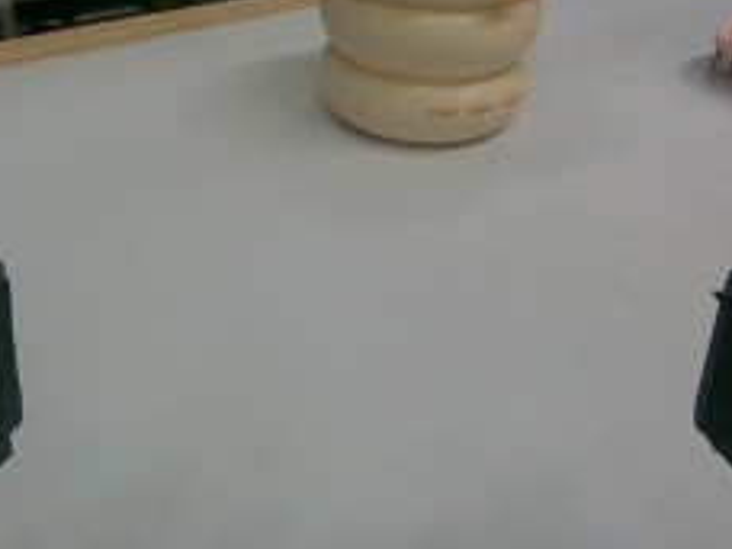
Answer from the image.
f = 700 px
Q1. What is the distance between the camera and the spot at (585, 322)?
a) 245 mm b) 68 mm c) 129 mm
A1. a)

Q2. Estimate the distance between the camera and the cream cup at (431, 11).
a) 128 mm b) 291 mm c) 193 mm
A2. b)

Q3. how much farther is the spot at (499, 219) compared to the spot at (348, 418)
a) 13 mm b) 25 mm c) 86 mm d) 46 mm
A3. c)

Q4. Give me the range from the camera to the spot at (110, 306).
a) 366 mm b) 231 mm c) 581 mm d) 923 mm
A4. b)

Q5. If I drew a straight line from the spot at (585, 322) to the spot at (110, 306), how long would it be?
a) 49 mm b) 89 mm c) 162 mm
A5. c)

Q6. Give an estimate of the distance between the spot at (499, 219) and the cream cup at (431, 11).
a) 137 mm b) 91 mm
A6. b)

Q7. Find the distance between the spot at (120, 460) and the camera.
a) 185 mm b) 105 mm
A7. a)

